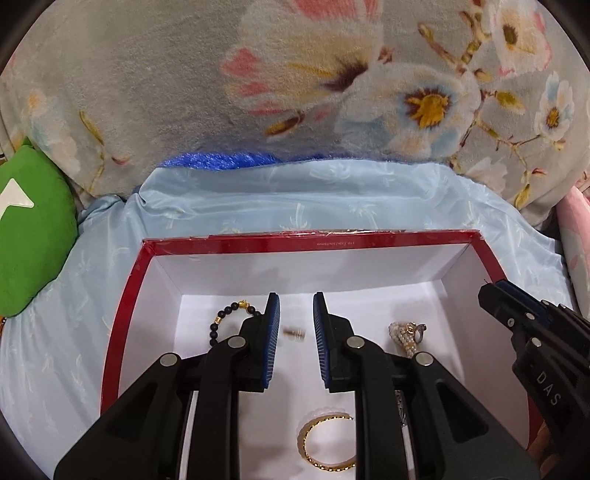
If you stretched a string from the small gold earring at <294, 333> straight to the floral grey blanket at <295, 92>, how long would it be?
26.3 cm.

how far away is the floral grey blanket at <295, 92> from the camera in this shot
22.7 cm.

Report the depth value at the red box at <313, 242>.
17.6 cm.

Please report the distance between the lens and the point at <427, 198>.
29.4 cm.

